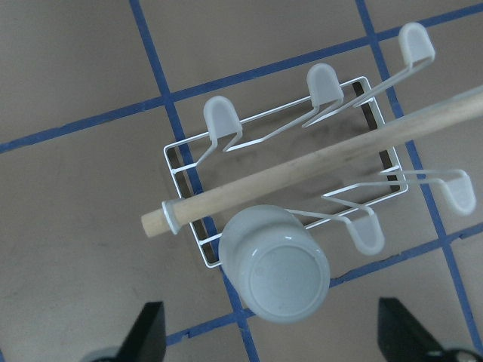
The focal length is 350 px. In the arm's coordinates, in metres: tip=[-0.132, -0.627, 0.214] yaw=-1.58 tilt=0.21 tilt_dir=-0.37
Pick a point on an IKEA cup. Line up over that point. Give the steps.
IKEA cup: at (275, 263)
Going straight down, the gripper lands at: (257, 288)
Offset right in the image ≈ 0.011 m
Offset up in the image ≈ 0.014 m
Image right, in the arm's axes = (cos(yaw), sin(yaw)) = (cos(-1.58), sin(-1.58)) = (-0.009, -1.000)
Image up, in the arm's axes = (-sin(yaw), cos(yaw)) = (1.000, -0.009)
Move = offset right · image right + offset up · image up = 0.011 · (-0.009, -1.000) + 0.014 · (1.000, -0.009) = (0.014, -0.011) m
Target = tip + move = (-0.132, -0.627) + (0.014, -0.011) = (-0.118, -0.638) m
Length of the move = √(0.014² + (-0.011)²) = 0.018 m
Lined up before moving (within 0.02 m)? 0.018 < 0.02, so yes
